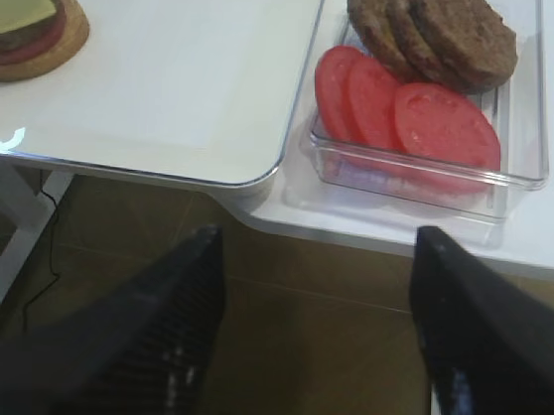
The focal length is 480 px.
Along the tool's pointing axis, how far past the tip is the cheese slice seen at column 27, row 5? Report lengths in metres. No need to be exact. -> Around 0.27 metres.
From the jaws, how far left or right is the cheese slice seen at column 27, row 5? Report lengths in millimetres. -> 209 millimetres to the left.
